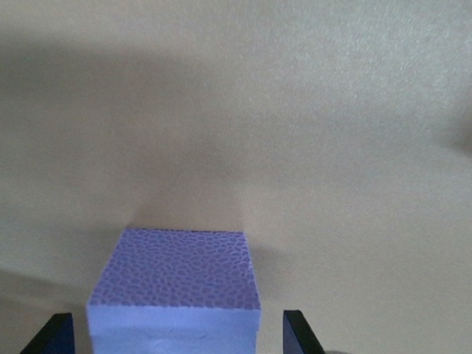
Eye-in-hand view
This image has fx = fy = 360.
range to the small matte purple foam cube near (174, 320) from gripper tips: 2 in
